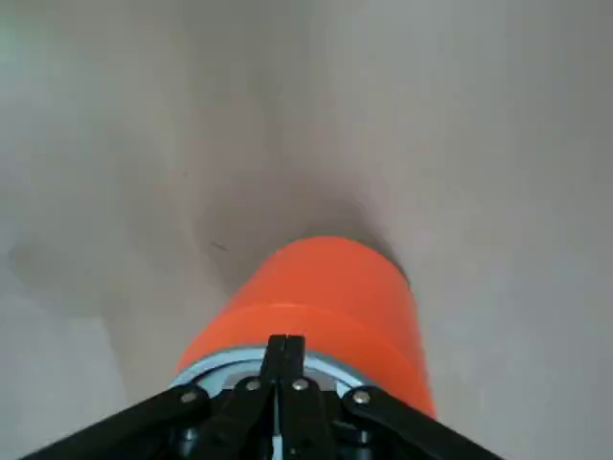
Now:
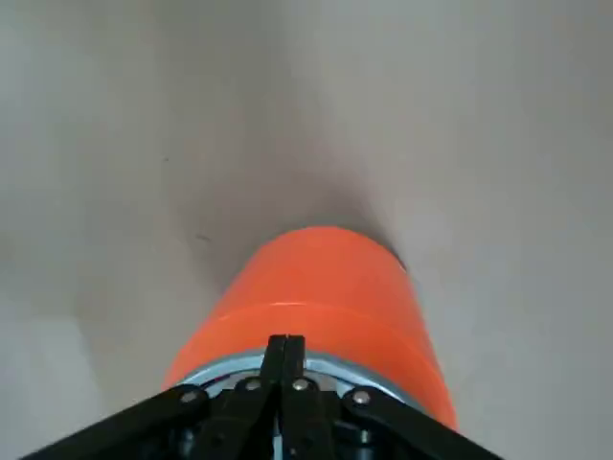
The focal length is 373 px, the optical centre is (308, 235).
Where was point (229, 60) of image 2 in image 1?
[243, 87]
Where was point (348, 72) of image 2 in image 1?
[352, 96]
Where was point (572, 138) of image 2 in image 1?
[569, 156]
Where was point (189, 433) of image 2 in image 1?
on the gripper
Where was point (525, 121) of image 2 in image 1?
[522, 140]
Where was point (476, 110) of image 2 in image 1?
[475, 130]
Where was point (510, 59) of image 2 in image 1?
[506, 82]
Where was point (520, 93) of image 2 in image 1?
[517, 114]
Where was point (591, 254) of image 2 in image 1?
[592, 268]
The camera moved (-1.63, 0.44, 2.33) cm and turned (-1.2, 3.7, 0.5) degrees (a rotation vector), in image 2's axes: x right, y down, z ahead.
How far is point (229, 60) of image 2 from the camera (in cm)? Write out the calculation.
Same point in image 1: (243, 87)
Lens distortion: small
With the camera's turn undone = (243, 87) rotated by (1.2, -3.7, -0.5) degrees = (216, 76)
Shift in y = 76 - 60 = 16 px
Pixels from centre = 76 - 235 = -159 px
Depth = (focal length · move down - pixels from centre · move ahead) / shift = (373 · 0.44 - (-159) · 2.33) / 16 = (164.12 - (-370.47)) / 16 = 534.59 / 16 = 33.4 cm
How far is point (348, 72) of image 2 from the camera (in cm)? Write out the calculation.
Same point in image 1: (352, 96)
Lens distortion: small
With the camera's turn undone = (352, 96) rotated by (1.2, -3.7, -0.5) degrees = (327, 88)
Shift in x = 327 - 348 = -21 px
Pixels from centre = 327 - 308 = 19 px
Depth = (focal length · move right - pixels from centre · move ahead) / shift = (373 · (-1.63) - 19 · 2.33) / (-21) = (-607.99 - 44.27) / (-21) = -652.26 / (-21) = 31.1 cm
